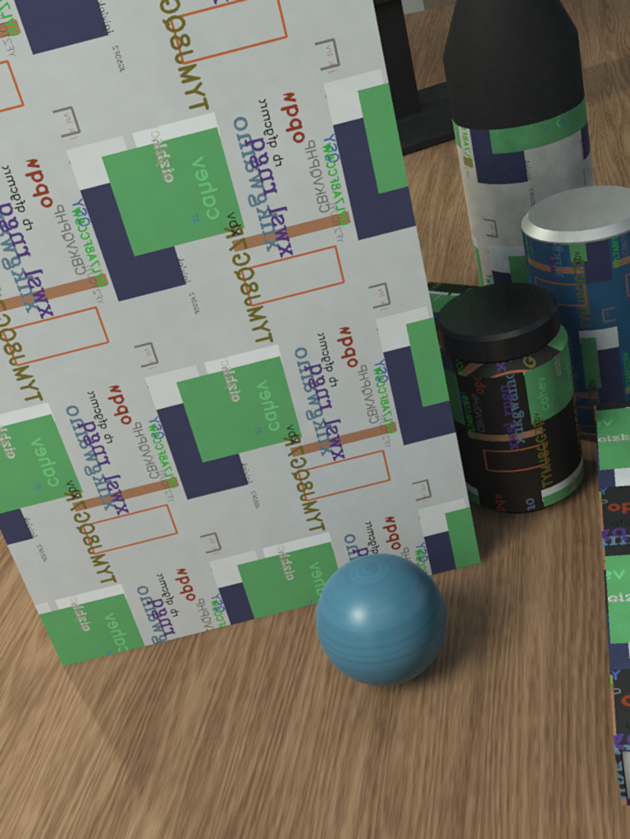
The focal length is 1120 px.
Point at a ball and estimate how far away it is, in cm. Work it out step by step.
Position in the image: (381, 619)
Edge pixels: (360, 557), (402, 682)
Size in pixels = √((402 − 360)² + (682 − 557)²) = 132 px
Physical size ≈ 5.5 cm
Distance = focal length × physical size ÷ size in pixels = 1120 × 5.5 ÷ 132 = 46.7 cm
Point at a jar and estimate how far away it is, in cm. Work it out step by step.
Position in the image: (511, 396)
Edge pixels: (492, 284), (535, 511)
Size in pixels = √((535 − 492)² + (511 − 284)²) = 231 px
Physical size ≈ 11.5 cm
Distance = focal length × physical size ÷ size in pixels = 1120 × 11.5 ÷ 231 = 55.8 cm
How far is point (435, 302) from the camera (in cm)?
66.6
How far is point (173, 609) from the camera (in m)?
0.539
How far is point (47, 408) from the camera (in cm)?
47.9
